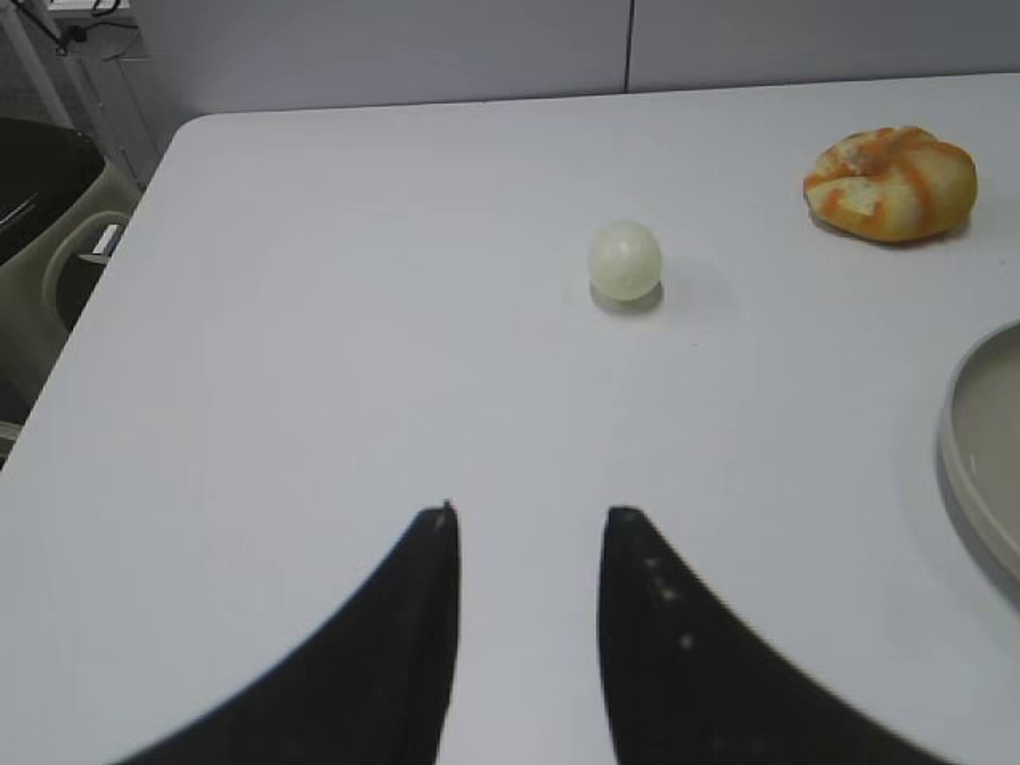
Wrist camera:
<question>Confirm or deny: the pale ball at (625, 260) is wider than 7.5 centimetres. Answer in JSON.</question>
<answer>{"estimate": false}</answer>
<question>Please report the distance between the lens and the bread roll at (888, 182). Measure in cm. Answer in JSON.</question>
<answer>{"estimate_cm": 48}</answer>
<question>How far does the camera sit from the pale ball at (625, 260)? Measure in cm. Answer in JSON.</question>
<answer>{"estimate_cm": 45}</answer>
